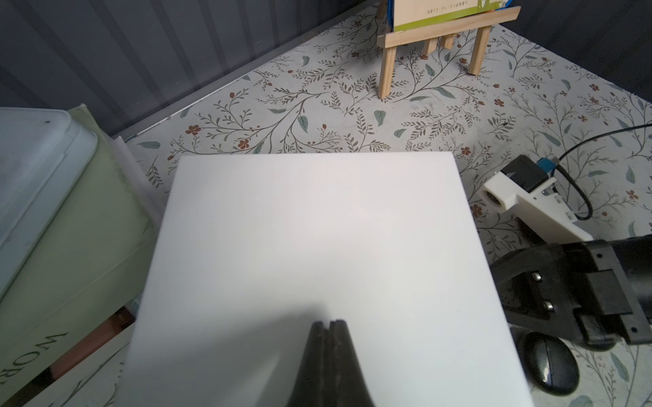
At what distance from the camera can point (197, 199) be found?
0.364ft

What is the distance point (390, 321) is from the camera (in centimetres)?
9.1

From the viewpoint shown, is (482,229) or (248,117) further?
(248,117)

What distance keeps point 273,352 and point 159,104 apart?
409 millimetres

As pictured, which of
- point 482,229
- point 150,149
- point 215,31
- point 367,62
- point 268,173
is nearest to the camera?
point 268,173

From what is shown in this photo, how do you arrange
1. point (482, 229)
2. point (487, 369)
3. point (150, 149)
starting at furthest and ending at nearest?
point (150, 149) → point (482, 229) → point (487, 369)

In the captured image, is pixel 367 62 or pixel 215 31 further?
pixel 367 62

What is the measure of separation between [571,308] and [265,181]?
237 mm

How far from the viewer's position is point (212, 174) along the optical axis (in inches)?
4.64

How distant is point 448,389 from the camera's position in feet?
0.271

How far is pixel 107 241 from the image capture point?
0.524 feet

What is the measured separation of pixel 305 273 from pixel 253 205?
40 millimetres

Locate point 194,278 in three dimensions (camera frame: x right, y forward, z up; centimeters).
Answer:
(-5.4, 9.4, -2.9)

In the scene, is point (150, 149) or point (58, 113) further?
point (150, 149)

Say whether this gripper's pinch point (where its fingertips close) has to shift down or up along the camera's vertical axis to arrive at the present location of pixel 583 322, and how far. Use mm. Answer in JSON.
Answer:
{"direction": "down", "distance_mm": 31}

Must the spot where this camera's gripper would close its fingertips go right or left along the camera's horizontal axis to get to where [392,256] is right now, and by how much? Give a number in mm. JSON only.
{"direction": "right", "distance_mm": 30}

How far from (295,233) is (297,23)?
1.552ft

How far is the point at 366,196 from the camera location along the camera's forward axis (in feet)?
0.381

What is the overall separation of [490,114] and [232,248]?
0.428 meters

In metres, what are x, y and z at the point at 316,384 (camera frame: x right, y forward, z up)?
(-0.003, 0.063, -0.047)

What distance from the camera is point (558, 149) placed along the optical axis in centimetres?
34.1

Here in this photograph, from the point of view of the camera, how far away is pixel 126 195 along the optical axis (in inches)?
6.86

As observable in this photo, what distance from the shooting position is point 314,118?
34.1cm

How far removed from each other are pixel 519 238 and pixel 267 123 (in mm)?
358

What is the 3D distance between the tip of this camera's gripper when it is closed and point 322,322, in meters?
0.007

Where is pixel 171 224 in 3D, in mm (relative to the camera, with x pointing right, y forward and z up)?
(-71, 105, -9)

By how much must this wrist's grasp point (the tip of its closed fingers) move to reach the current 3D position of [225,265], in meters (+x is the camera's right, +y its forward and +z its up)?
(-0.042, 0.002, 0.026)
